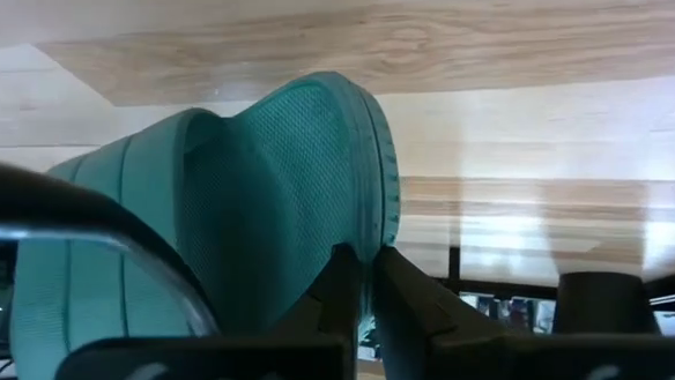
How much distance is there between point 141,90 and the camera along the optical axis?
0.17 m

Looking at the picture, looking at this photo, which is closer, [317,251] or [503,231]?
[317,251]

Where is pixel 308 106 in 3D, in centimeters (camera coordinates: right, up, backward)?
(-0.9, 2.6, -11.7)

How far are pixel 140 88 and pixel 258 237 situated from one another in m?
0.10

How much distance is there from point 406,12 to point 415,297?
0.293 ft

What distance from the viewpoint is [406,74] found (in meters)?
0.15

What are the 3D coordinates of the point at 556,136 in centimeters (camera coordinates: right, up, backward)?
(10.1, 2.5, -17.4)

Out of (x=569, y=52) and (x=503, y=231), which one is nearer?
(x=569, y=52)

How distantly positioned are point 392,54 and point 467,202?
0.16 m

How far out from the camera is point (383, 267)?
0.289 ft

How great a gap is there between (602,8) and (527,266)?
0.38 metres

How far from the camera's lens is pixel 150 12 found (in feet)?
0.42

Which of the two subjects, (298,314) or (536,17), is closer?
(298,314)

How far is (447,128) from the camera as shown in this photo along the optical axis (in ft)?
0.59

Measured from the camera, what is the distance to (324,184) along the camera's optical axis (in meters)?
0.11

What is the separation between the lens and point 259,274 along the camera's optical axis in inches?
4.98

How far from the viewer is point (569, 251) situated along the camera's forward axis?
35.1cm
